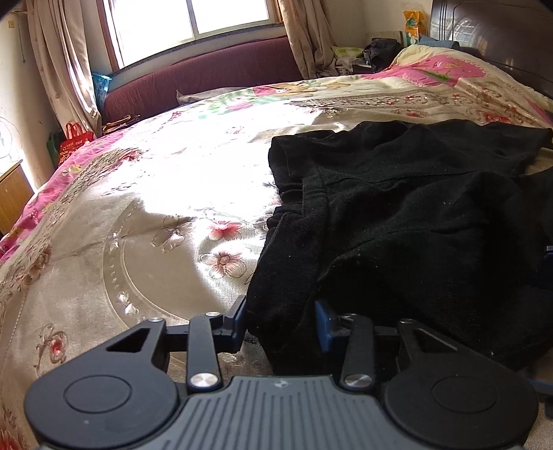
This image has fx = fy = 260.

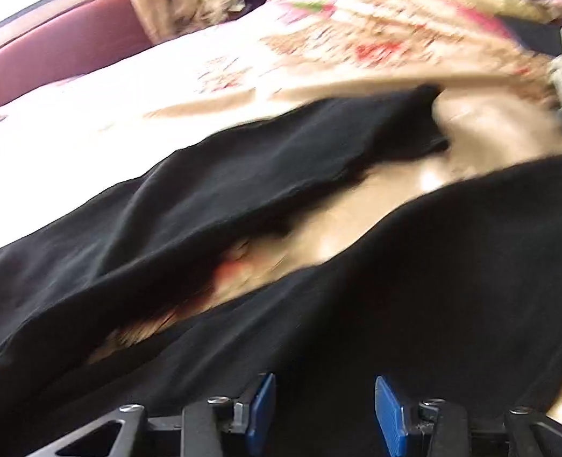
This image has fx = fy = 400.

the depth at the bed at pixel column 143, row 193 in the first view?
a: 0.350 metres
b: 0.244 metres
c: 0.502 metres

a

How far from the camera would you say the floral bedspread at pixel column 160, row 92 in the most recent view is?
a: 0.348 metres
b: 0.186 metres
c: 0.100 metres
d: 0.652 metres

d

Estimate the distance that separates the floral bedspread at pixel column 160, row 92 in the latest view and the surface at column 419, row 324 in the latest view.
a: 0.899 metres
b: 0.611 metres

b

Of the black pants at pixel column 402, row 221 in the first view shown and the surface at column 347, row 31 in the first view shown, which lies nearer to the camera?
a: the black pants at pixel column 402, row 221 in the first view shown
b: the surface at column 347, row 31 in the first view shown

a

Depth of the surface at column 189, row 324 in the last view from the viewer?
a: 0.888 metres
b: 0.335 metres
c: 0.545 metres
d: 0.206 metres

d

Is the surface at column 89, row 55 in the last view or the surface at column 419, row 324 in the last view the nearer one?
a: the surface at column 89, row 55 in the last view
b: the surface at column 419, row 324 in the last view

b

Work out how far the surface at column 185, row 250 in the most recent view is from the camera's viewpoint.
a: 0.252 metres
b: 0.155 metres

a

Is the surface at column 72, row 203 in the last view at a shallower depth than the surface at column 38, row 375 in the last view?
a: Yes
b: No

b

